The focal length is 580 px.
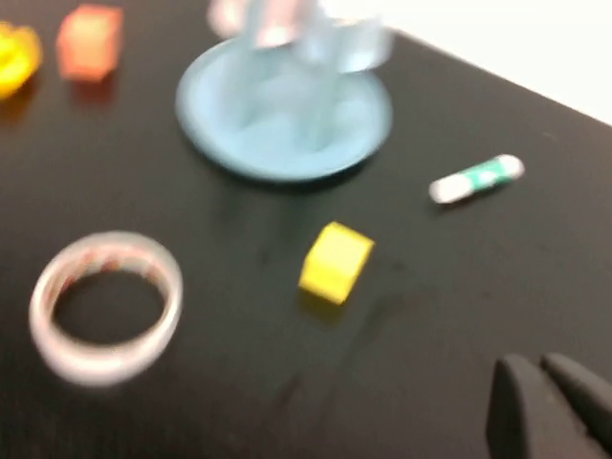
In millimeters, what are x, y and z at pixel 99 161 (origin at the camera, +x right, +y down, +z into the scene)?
(-144, -55, 421)

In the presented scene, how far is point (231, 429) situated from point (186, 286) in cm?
9.7

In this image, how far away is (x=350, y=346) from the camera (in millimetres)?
371

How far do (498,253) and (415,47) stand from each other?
0.769 feet

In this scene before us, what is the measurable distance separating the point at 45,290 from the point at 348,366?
0.186 metres

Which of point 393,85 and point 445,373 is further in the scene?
point 393,85

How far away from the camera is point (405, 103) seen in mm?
512

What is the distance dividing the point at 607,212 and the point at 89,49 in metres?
0.431

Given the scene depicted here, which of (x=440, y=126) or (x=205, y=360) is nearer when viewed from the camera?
(x=205, y=360)

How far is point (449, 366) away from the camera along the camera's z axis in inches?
14.72

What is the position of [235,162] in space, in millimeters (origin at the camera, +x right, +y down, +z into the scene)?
(-47, -56, 435)

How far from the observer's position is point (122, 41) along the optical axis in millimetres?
493

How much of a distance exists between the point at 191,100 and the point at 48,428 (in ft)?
0.860

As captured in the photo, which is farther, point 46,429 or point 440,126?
point 440,126

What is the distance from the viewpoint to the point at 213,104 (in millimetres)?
464

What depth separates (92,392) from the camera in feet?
1.077

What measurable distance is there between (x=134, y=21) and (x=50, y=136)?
0.146 m

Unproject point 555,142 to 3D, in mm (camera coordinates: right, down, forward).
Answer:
(227, -84, 515)

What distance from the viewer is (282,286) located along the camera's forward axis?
0.388 meters

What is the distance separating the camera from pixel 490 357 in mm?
382

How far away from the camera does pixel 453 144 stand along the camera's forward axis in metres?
0.493
